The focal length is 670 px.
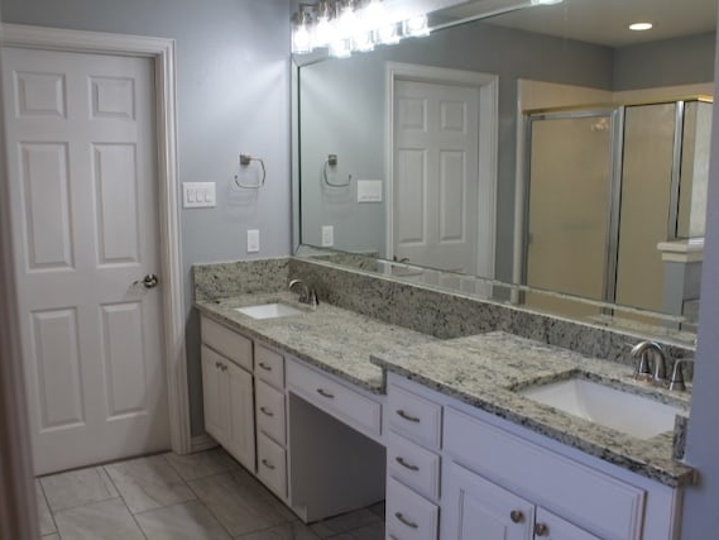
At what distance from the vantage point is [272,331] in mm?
2730

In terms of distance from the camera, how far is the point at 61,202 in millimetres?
3057

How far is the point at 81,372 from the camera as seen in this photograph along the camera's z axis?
10.5 feet

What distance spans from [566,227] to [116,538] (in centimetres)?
208

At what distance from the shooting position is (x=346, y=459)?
280 cm

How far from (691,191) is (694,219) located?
0.24ft

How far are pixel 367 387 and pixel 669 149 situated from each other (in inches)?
44.4

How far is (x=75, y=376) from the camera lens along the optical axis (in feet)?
10.5

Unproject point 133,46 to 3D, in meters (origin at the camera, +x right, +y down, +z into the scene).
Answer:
(-1.03, -1.02, 3.04)

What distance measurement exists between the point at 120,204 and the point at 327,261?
1029mm

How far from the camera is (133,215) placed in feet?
10.6

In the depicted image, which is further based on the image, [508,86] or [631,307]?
[508,86]

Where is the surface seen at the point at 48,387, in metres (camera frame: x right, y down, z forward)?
(-1.46, 0.55, 3.15)

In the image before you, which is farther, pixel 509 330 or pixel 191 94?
pixel 191 94

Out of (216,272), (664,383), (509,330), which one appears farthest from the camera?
(216,272)

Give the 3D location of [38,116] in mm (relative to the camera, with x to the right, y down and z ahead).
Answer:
(-1417, -675, 2964)

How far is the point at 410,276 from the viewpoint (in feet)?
9.46

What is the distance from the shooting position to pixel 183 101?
125 inches

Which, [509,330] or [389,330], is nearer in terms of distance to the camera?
[509,330]

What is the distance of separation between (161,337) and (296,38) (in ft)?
5.39

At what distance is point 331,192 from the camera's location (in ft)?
11.0

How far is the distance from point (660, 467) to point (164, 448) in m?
2.71

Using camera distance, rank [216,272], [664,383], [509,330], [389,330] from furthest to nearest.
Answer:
1. [216,272]
2. [389,330]
3. [509,330]
4. [664,383]
